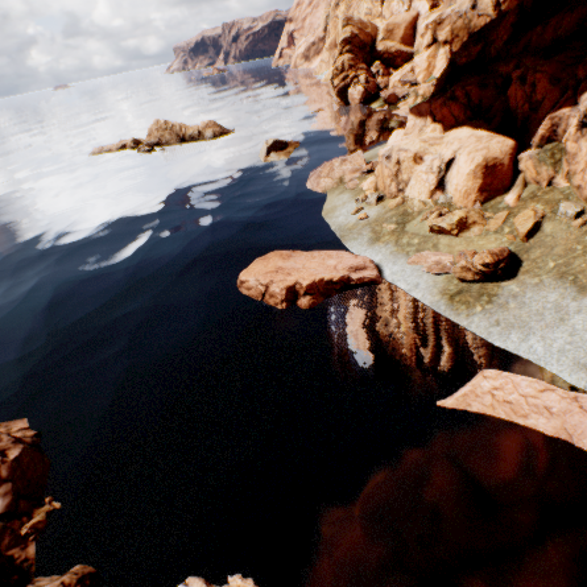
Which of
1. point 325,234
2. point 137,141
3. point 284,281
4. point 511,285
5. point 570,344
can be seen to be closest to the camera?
point 570,344

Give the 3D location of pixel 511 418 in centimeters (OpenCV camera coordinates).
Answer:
(482, 278, 960)

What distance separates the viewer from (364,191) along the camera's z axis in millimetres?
21576

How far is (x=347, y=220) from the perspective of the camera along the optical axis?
780 inches

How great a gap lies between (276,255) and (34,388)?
32.7 feet

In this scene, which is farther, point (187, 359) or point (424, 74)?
point (424, 74)

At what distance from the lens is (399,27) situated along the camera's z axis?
44.8m

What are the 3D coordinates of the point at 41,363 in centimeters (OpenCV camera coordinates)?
(-871, 239, 1428)

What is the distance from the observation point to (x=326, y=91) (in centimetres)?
5900

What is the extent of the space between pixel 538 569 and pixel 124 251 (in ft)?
67.5

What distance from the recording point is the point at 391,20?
45.6 metres

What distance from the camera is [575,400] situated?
9147 millimetres

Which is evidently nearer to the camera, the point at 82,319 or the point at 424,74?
the point at 82,319

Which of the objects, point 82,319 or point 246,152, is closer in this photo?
point 82,319

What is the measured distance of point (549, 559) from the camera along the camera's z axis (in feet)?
23.6

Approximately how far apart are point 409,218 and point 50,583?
15716 millimetres

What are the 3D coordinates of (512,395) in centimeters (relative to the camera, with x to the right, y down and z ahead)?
(492, 228, 972)

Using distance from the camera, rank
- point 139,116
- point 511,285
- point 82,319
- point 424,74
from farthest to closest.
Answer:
point 139,116
point 424,74
point 82,319
point 511,285

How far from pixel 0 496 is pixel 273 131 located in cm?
3874

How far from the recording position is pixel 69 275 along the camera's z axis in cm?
2022

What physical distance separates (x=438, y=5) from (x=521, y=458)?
164ft

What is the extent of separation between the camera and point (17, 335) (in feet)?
52.7

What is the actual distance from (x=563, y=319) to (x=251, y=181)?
2163 cm
